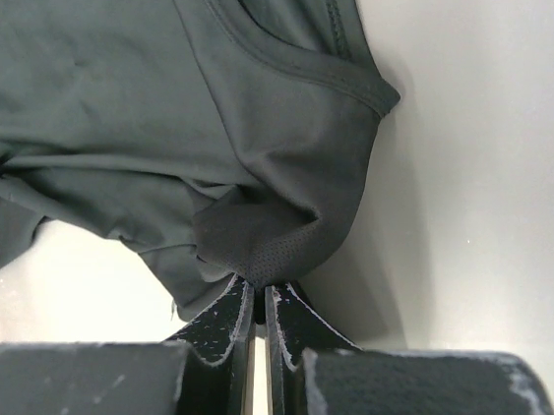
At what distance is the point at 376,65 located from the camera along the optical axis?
171 mm

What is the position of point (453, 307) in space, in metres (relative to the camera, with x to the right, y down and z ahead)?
(0.080, 0.045, 0.174)

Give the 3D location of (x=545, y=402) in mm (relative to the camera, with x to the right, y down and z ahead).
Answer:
(22, 16, 32)

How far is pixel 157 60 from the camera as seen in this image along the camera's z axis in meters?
0.231

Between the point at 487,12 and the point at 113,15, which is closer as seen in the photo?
the point at 487,12

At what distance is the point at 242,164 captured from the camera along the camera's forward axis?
0.197m

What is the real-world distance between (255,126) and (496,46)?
0.106 metres

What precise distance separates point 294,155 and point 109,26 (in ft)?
0.526

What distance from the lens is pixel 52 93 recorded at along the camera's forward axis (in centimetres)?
27.6

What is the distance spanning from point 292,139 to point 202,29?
8.0 cm

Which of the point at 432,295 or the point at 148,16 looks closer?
the point at 432,295

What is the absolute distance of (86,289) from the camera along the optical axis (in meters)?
0.307

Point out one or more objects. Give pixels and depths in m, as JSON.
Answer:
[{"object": "black t-shirt", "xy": [203, 107], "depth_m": 0.220}]

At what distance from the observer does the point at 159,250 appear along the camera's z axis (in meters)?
0.250

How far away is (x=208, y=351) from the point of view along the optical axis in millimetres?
68

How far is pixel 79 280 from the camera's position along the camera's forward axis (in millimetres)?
309

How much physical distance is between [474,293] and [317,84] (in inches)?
4.56

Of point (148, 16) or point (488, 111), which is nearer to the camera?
point (488, 111)
